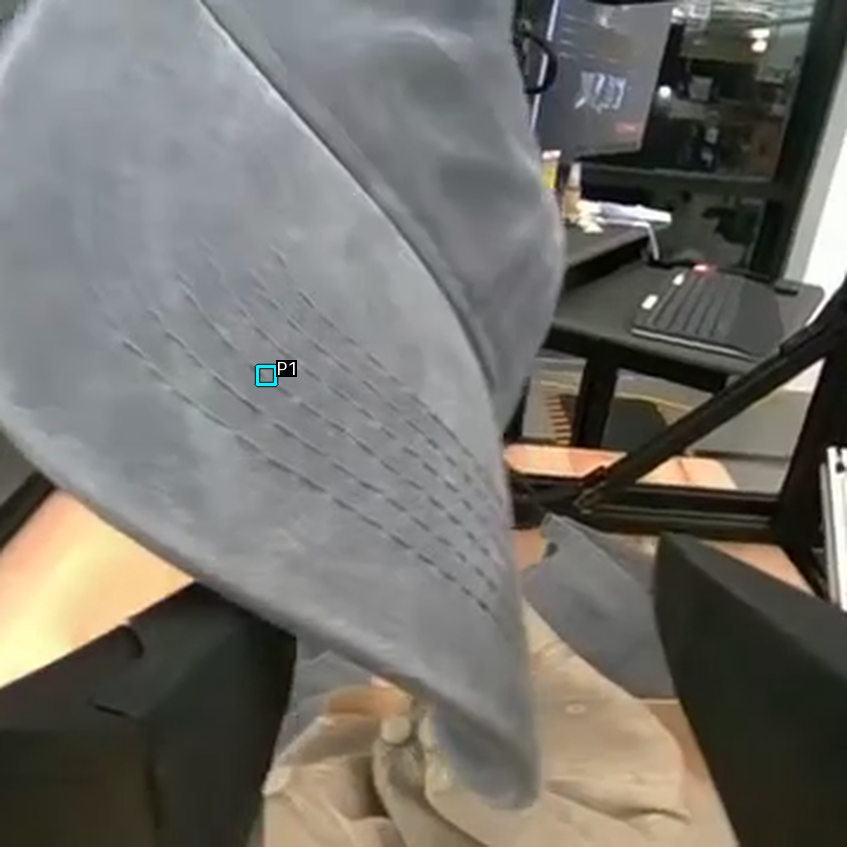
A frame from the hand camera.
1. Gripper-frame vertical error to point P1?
Up 3.2 centimetres
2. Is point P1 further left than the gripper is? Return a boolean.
True
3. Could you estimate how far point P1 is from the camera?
About 8.4 centimetres
